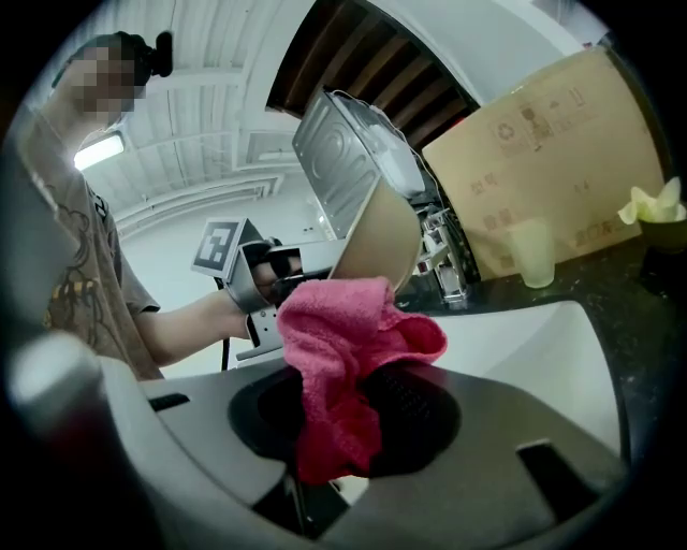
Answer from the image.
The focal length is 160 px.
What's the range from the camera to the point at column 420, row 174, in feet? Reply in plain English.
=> The point at column 420, row 174 has a depth from the camera of 2.4 feet.
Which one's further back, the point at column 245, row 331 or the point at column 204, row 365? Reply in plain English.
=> Of the two, the point at column 245, row 331 and the point at column 204, row 365, the farther is the point at column 204, row 365.
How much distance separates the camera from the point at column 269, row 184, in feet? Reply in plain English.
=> The picture puts the point at column 269, row 184 at a depth of 6.8 feet.
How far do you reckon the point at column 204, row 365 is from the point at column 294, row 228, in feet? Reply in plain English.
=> As the crow flies, the point at column 204, row 365 to the point at column 294, row 228 is 7.1 feet.
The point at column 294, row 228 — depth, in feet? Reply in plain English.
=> The z-distance from the camera to the point at column 294, row 228 is 8.0 feet.
